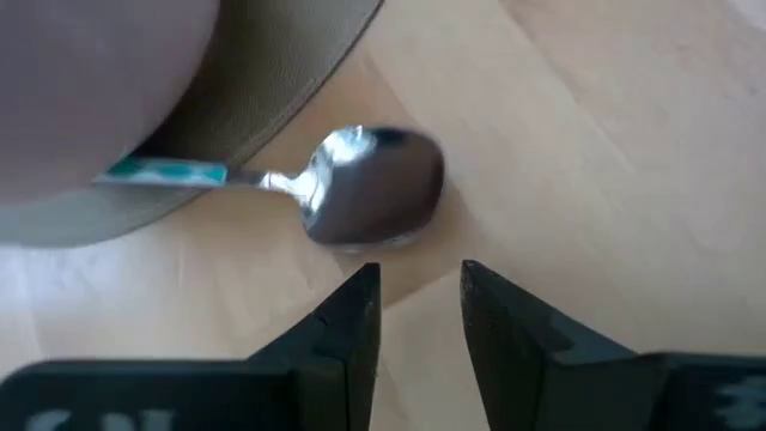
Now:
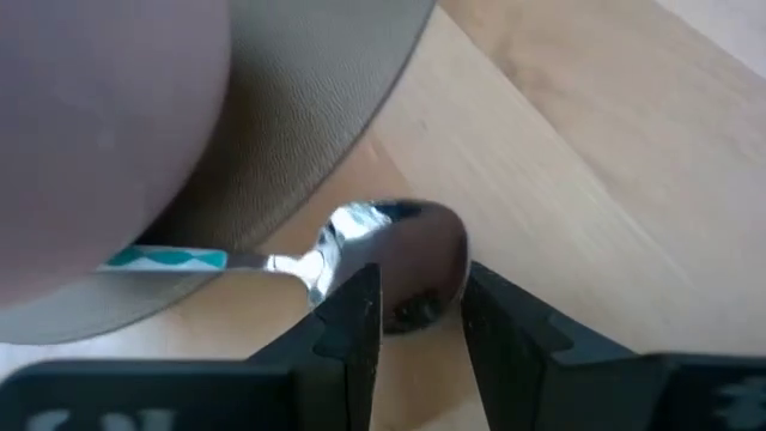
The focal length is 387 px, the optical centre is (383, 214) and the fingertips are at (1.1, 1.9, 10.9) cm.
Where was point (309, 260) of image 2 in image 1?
[302, 179]
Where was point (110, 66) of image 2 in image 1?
out of view
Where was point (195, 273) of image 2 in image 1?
[197, 187]
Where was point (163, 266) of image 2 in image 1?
[165, 180]
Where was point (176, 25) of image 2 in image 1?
out of view
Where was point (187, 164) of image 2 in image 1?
[181, 83]
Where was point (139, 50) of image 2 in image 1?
out of view
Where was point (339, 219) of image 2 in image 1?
[330, 141]
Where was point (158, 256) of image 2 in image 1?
[160, 170]
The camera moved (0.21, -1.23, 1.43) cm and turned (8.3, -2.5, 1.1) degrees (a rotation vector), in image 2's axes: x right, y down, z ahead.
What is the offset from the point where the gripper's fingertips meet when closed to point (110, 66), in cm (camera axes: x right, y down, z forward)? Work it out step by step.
Same point in image 1: out of view, so can't triangulate
Depth by eye ~ 8.9 cm
Right of the camera = (x - centre x) * depth / focal length = (110 - 383) * 8.9 / 387 = -6.3 cm
Down from the camera = (y - centre y) * depth / focal length = (66 - 214) * 8.9 / 387 = -3.4 cm
Offset = (right, down, depth) - fingertips = (-6.3, -3.4, 8.9) - (1.1, 1.9, 10.9) = (-7.4, -5.3, -2.0) cm
Would closing now pinch that exact spot? no
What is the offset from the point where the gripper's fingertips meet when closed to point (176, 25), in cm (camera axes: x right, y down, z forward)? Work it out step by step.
Same point in image 1: out of view, so can't triangulate
Depth by eye ~ 10.3 cm
Right of the camera = (x - centre x) * depth / focal length = (176 - 383) * 10.3 / 387 = -5.5 cm
Down from the camera = (y - centre y) * depth / focal length = (25 - 214) * 10.3 / 387 = -5.0 cm
Offset = (right, down, depth) - fingertips = (-5.5, -5.0, 10.3) - (1.1, 1.9, 10.9) = (-6.6, -6.9, -0.6) cm
Would closing now pinch that exact spot? no
